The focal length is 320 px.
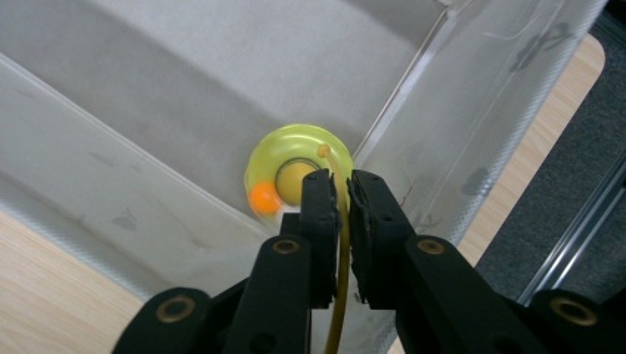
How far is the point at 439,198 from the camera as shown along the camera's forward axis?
129 mm

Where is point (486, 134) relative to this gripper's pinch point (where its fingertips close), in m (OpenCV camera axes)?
(0.058, -0.023, 0.011)

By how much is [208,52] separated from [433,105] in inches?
7.85

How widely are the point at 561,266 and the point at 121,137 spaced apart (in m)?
1.234

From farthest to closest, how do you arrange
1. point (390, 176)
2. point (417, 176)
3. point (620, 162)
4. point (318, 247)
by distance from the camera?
point (620, 162) > point (390, 176) > point (417, 176) > point (318, 247)

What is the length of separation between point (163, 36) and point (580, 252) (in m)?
1.263

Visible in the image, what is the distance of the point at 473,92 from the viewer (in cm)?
15.9

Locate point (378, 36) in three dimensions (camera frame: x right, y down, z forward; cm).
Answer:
(6.1, -12.9, 29.4)

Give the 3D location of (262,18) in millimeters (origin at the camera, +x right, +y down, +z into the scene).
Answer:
(-45, -143, 288)

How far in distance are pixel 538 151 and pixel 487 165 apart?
258 mm

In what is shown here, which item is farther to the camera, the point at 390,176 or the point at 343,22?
the point at 343,22

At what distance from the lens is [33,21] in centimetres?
27.7

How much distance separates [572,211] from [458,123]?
1.115 meters

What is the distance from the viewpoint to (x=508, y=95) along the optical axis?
12.5cm

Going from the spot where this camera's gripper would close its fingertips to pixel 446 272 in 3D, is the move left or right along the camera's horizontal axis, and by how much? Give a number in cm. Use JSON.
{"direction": "right", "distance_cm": 1.8}

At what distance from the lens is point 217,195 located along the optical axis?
293 mm

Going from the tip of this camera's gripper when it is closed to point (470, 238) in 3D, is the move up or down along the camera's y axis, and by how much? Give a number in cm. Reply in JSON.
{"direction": "down", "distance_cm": 5.4}

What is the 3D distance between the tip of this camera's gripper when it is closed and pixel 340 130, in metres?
0.191

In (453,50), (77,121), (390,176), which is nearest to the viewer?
(390,176)

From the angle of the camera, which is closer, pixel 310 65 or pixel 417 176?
pixel 417 176

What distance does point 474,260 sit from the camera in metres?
0.313

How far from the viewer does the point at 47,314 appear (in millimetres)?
294

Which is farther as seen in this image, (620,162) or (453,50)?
(620,162)

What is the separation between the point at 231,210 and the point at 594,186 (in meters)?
1.167

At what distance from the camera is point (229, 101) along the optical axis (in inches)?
11.38

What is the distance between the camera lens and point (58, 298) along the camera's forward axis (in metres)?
0.294

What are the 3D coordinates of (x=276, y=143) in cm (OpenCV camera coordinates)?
(-2.8, -2.5, 24.9)
